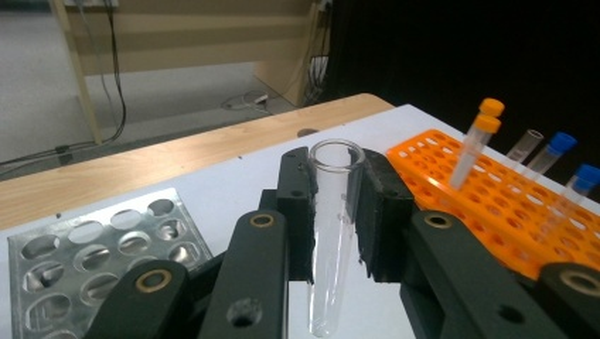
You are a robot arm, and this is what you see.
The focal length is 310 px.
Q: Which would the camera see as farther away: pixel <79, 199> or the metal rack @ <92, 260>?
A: pixel <79, 199>
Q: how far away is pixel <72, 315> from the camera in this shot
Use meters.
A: 0.157 meters
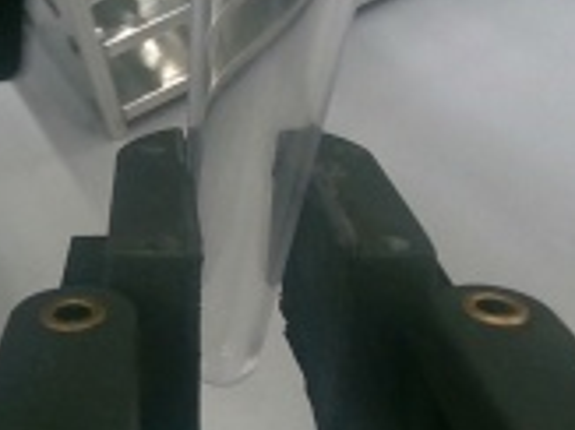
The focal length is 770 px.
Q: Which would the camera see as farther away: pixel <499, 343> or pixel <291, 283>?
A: pixel <291, 283>
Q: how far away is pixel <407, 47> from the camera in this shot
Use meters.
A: 0.304 meters
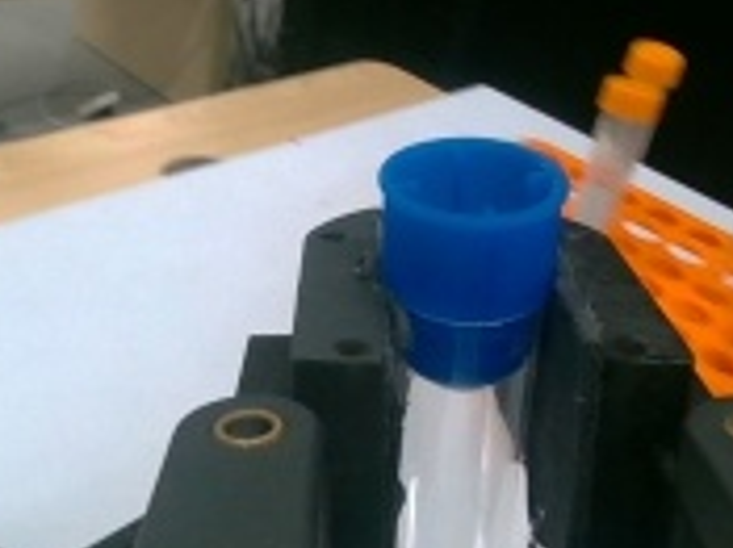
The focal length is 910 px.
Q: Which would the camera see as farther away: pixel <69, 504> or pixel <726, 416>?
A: pixel <69, 504>
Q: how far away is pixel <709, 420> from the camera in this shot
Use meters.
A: 0.074 meters
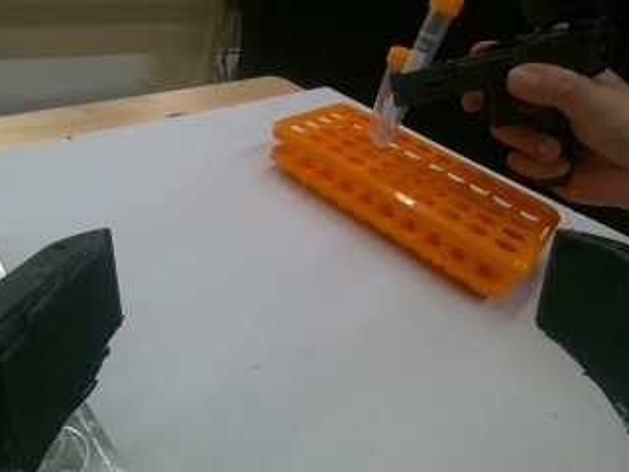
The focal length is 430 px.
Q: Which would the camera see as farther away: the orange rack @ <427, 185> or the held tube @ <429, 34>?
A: the orange rack
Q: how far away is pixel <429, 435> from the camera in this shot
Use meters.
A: 0.240 meters
